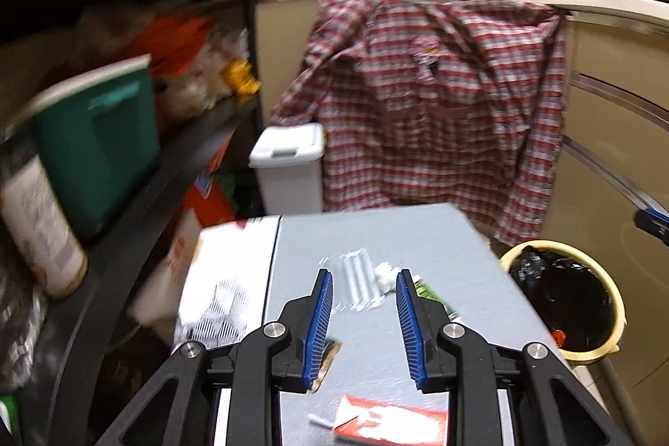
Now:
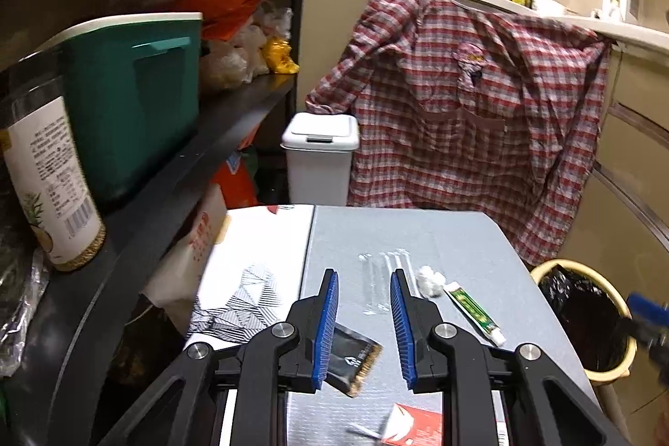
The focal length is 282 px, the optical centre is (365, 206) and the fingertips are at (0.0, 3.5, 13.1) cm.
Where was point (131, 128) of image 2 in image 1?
[99, 175]
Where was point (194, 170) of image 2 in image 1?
[159, 200]
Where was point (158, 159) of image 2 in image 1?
[127, 194]
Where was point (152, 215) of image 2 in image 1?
[124, 245]
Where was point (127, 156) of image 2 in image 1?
[98, 198]
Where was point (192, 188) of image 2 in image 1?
[161, 216]
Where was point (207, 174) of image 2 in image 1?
[176, 201]
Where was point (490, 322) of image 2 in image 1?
[450, 313]
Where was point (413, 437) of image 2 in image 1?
[368, 427]
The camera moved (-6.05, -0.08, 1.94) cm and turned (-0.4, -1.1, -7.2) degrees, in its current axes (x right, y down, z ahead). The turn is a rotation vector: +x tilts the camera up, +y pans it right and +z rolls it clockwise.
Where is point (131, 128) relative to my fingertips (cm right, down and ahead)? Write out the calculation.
Match in image 1: (99, 175)
Lens distortion: too large to triangulate
Estimated depth ~ 17.5 cm
Right of the camera ~ -20.5 cm
Down from the camera ~ -6.8 cm
From the fingertips = (right, down, depth) - fingertips = (-20.5, -6.8, 17.5) - (0.0, 3.5, 13.1) = (-20.5, -10.3, 4.4) cm
Between the fingers? no
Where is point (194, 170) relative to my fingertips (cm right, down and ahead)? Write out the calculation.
Match in image 1: (159, 200)
Lens distortion: too large to triangulate
Estimated depth ~ 25.7 cm
Right of the camera ~ -18.2 cm
Down from the camera ~ -3.8 cm
From the fingertips = (right, down, depth) - fingertips = (-18.2, -3.8, 25.7) - (0.0, 3.5, 13.1) = (-18.2, -7.3, 12.6) cm
Between the fingers? no
